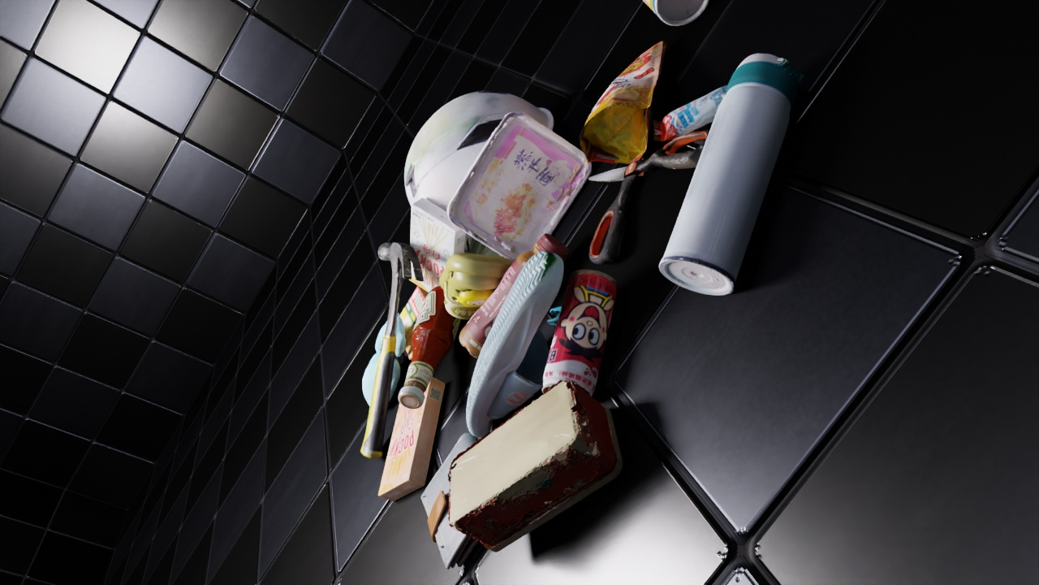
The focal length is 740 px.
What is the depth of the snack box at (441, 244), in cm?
110.8
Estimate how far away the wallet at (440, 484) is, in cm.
83.3
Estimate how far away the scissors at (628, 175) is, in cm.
85.1
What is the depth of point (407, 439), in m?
1.011
